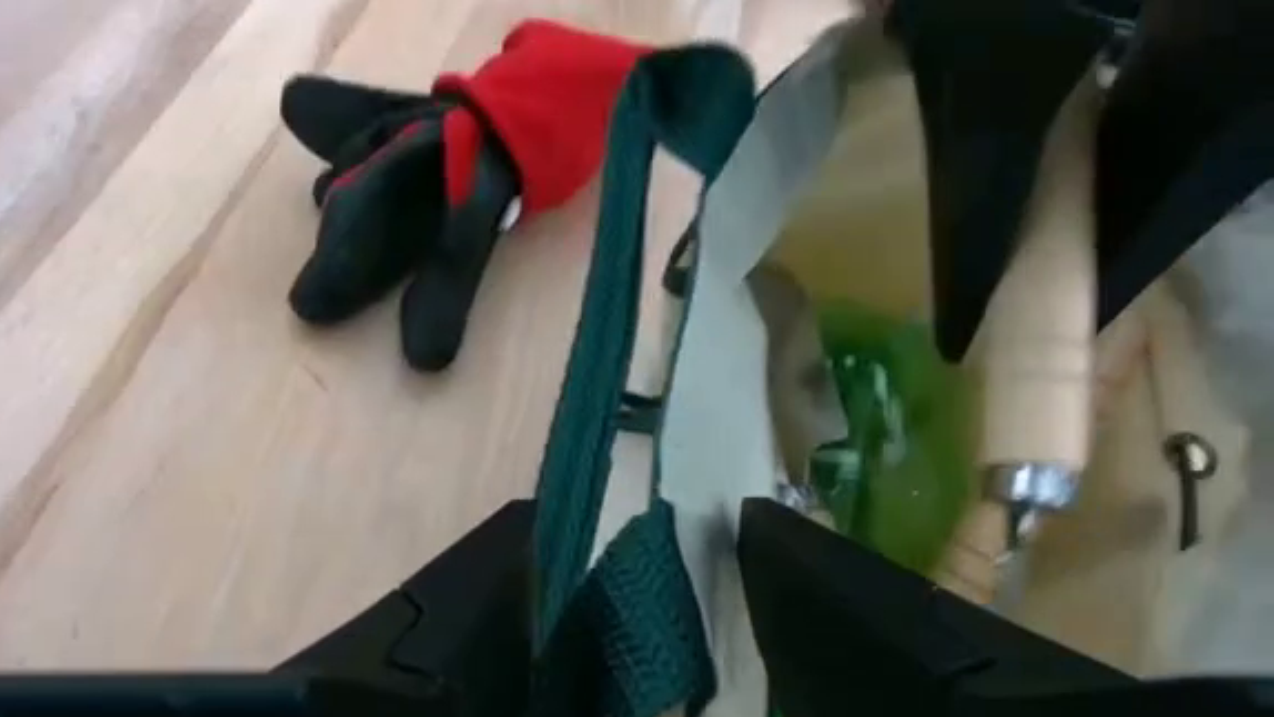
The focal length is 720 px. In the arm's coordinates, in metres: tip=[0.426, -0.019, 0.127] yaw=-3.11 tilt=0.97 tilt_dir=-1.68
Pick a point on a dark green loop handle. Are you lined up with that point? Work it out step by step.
Dark green loop handle: at (598, 422)
Spot straight below the gripper: (638, 526)
Gap right in the picture: about -0.005 m
Gap up in the picture: about 0.019 m
Picture right, in the arm's axes = (cos(yaw), sin(yaw)) = (cos(-3.11), sin(-3.11)) = (-1.000, -0.032)
Picture up, in the arm's axes = (-sin(yaw), cos(yaw)) = (0.032, -1.000)
Move = gap right * picture right + gap up * picture up = -0.005 * (-1.000, -0.032) + 0.019 * (0.032, -1.000) = (0.006, -0.019) m
New position = tip + move = (0.426, -0.019) + (0.006, -0.019) = (0.432, -0.038) m
Distance to move = sqrt(0.006^2 + (-0.019)^2) = 0.01992 m
Lined up (within 0.02 m)? 0.01992 < 0.02, so yes
